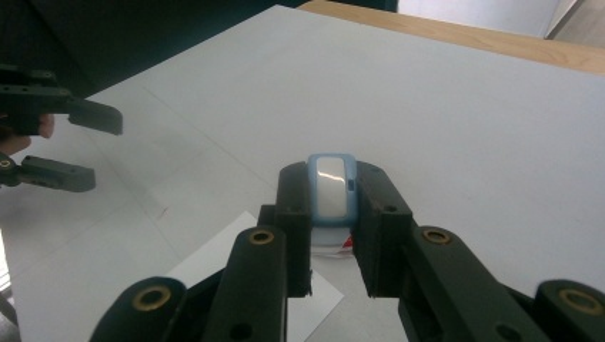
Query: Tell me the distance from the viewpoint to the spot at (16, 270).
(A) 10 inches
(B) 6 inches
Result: (A)
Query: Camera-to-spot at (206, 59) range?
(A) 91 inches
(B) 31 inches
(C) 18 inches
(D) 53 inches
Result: (C)
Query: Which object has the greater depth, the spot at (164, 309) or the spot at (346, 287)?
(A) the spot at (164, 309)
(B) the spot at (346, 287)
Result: (B)
